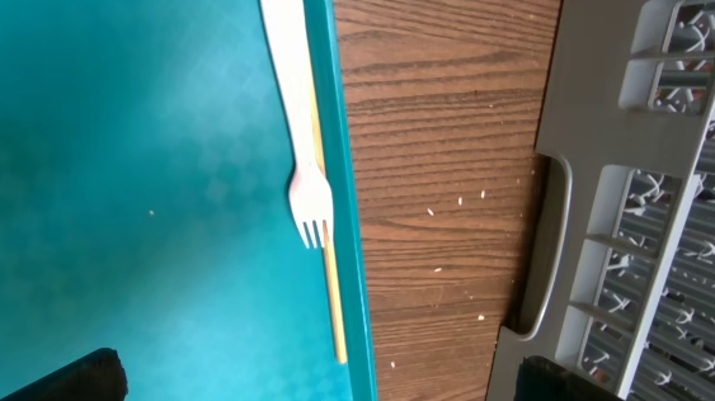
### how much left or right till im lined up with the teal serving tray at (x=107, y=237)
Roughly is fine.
Just about 12 centimeters to the left.

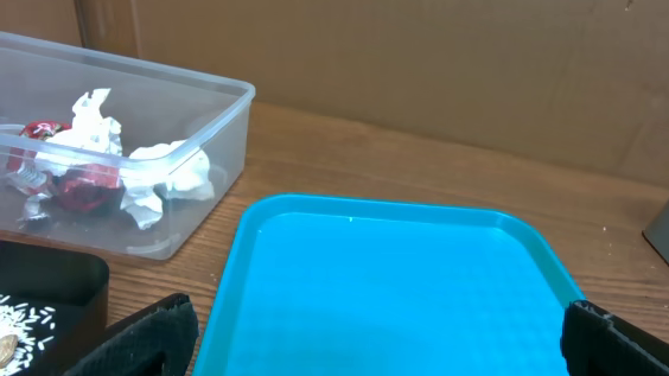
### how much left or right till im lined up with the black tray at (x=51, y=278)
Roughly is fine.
Just about 21 centimeters to the left.

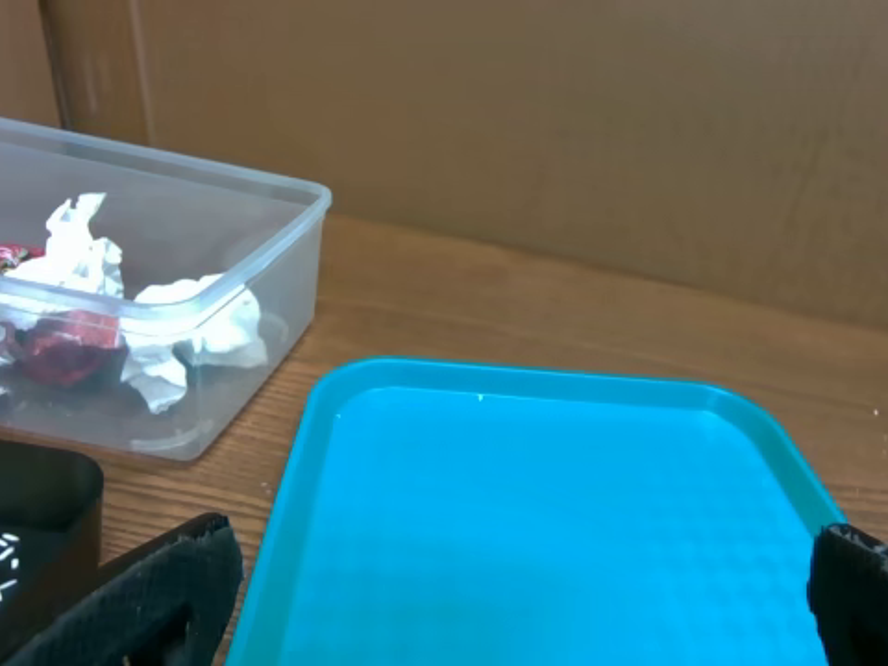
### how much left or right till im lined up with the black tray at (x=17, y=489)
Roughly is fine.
Just about 21 centimeters to the left.

